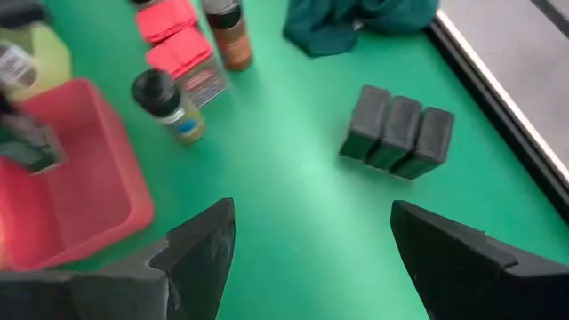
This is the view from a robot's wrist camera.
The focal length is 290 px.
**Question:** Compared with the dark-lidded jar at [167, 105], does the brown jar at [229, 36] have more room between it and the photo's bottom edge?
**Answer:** yes

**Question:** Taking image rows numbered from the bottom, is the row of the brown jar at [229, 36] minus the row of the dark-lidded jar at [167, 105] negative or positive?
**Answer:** positive

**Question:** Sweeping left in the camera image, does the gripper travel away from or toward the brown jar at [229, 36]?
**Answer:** toward

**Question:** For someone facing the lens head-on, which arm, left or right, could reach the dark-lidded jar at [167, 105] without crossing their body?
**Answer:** right

